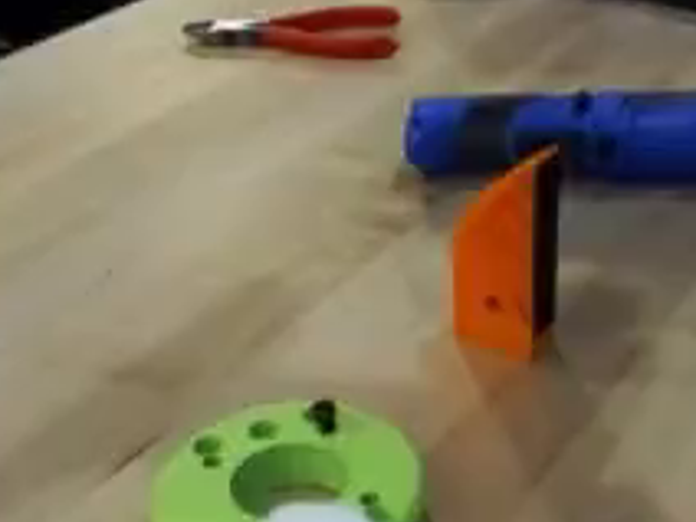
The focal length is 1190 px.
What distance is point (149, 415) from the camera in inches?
18.37

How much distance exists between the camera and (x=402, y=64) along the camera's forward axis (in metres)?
0.751

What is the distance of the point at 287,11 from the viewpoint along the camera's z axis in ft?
2.735

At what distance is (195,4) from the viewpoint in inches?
33.50

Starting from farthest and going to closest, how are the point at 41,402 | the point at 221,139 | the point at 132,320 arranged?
the point at 221,139 → the point at 132,320 → the point at 41,402

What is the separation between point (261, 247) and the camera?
1.873 feet

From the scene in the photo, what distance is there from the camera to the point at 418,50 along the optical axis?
772 millimetres

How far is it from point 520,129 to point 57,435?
26.6 cm

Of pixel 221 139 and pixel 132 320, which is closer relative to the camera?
pixel 132 320

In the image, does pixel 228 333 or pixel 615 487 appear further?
pixel 228 333

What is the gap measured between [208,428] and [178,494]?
3.3 cm

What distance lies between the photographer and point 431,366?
0.481 metres

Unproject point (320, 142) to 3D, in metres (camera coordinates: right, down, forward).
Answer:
(-0.013, -0.062, 0.661)

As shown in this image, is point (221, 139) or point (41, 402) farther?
point (221, 139)

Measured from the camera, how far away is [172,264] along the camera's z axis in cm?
56.1

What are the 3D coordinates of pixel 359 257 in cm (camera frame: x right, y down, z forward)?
(0.6, -0.1, 55.8)

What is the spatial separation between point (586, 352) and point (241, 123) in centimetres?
28.0

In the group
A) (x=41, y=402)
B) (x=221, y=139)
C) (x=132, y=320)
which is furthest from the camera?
(x=221, y=139)

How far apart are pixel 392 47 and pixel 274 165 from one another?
0.159 meters

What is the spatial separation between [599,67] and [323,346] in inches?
12.90

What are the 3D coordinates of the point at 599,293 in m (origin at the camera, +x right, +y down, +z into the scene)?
(0.110, 0.014, 0.519)

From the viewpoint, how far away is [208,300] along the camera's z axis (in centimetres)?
53.5

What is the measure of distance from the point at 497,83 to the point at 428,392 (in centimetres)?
30.5
